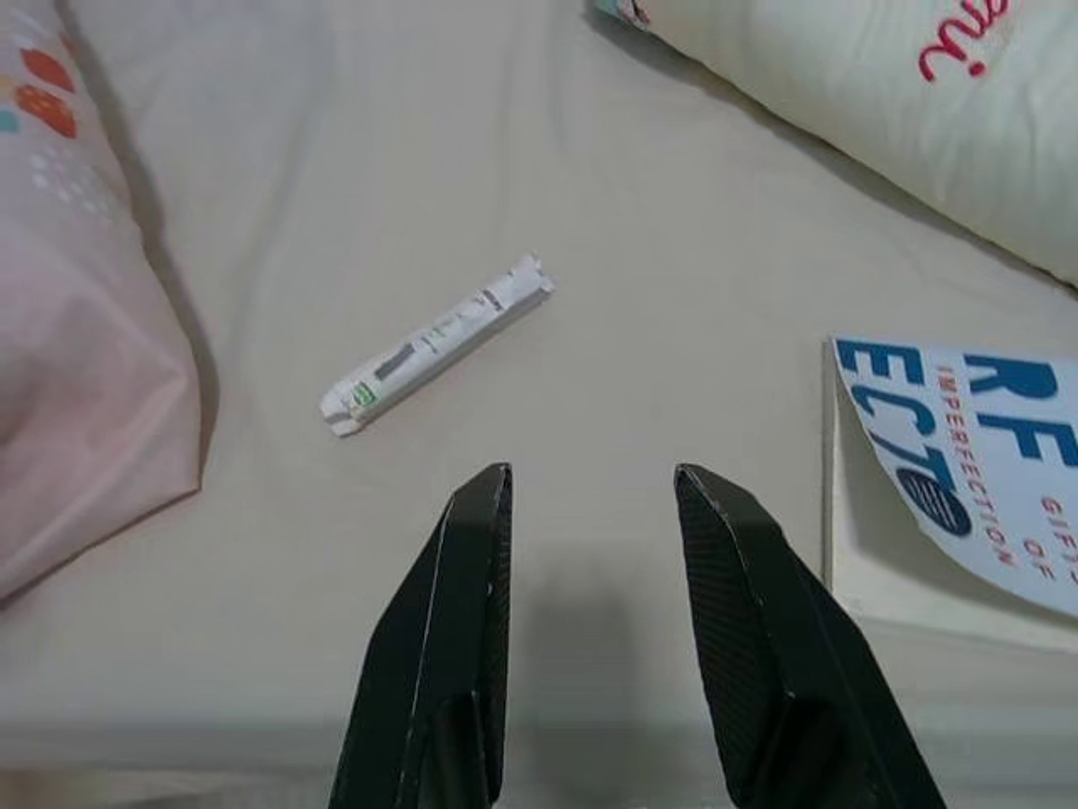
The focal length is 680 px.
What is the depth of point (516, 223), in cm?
42.9
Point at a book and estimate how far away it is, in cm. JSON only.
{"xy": [954, 489], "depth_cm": 28.9}
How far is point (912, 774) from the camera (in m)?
0.063
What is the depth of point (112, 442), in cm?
35.2
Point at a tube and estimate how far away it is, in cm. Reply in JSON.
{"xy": [437, 342], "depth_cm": 37.0}
